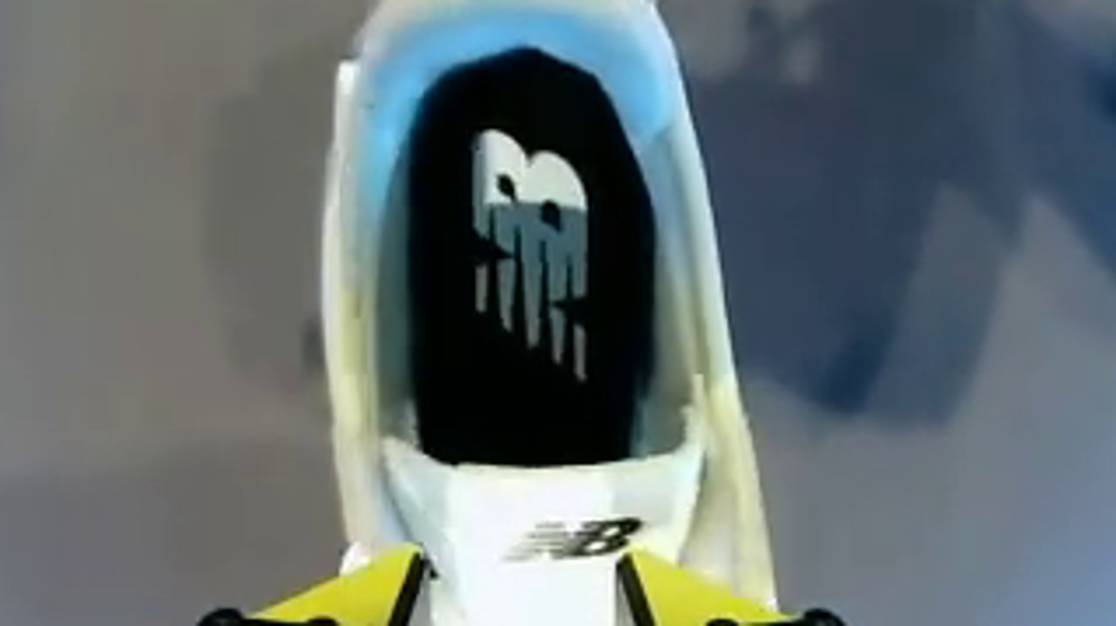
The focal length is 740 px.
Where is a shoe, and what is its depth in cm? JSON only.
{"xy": [537, 403], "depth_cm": 18.2}
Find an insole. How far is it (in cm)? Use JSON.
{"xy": [530, 208], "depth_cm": 17.3}
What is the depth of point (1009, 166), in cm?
22.6
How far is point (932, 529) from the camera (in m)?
0.25
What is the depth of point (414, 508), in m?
0.12
